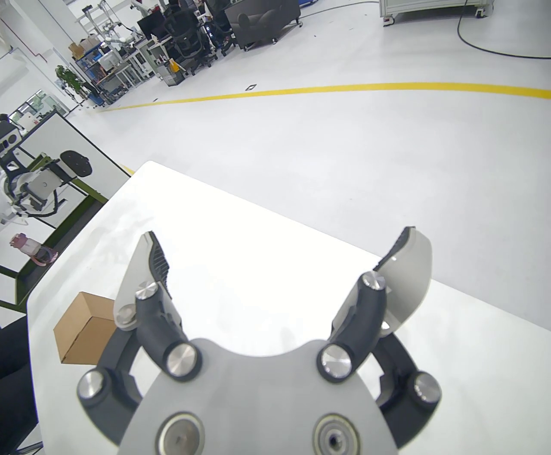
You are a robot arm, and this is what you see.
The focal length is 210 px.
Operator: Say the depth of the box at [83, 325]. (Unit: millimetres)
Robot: It's roughly 285 millimetres from the lens.
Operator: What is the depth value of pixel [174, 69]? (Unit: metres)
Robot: Roughly 3.04 metres from the viewpoint.
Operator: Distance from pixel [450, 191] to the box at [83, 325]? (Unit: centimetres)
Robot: Around 118 centimetres, point to point.
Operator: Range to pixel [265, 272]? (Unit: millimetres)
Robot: Maybe 316 millimetres.
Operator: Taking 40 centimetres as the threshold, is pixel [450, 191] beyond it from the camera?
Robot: yep
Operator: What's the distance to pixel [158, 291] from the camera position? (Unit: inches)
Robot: It's 3 inches away.
